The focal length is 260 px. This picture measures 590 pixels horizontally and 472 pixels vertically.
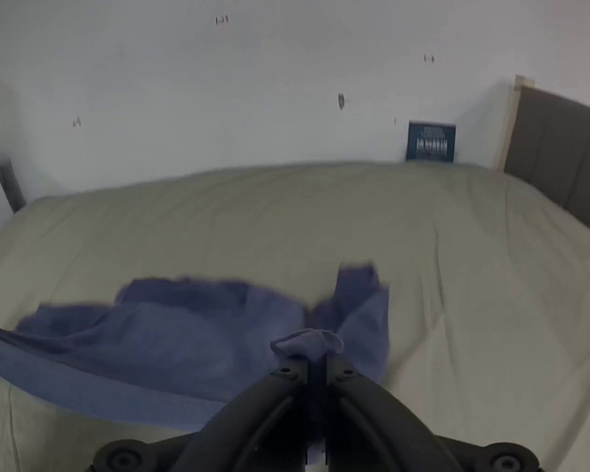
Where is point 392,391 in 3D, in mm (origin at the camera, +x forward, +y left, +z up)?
(223, -95, -156)

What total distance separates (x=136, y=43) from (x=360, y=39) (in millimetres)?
691

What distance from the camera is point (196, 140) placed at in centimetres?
79.5

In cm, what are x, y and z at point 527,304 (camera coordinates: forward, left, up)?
(26.5, -32.5, -9.6)

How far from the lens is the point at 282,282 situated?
1.196 feet

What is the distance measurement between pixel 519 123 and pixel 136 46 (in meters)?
1.232

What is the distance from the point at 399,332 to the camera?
27.8cm

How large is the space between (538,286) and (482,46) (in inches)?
30.44

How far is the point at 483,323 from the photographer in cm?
26.3

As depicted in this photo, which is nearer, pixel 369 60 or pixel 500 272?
pixel 500 272

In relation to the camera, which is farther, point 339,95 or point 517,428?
point 339,95

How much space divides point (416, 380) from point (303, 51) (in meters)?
0.799

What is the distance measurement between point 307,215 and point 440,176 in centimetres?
41.0

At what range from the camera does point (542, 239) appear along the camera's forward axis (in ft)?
1.199

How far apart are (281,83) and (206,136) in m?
0.288

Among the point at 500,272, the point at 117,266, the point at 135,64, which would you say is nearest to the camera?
the point at 500,272

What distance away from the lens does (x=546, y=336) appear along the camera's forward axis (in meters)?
0.219

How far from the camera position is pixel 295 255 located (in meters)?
0.411

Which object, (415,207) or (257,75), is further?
(257,75)

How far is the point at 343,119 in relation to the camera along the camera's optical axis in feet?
2.464

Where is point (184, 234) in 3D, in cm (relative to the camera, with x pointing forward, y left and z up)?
(48.8, 21.5, 0.3)

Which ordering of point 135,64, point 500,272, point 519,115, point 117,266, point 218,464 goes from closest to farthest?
1. point 218,464
2. point 500,272
3. point 117,266
4. point 519,115
5. point 135,64

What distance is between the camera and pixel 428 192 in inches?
21.89
